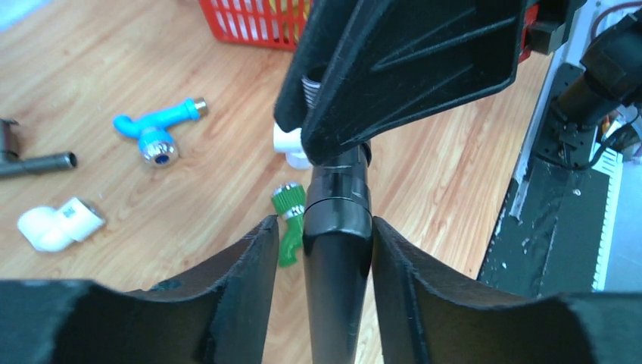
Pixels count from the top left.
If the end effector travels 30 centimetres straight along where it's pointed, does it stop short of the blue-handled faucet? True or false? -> False
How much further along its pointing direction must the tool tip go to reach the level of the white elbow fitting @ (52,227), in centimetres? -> 8.3
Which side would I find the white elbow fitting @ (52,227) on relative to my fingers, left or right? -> left
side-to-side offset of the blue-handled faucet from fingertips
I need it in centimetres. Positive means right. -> -20.9
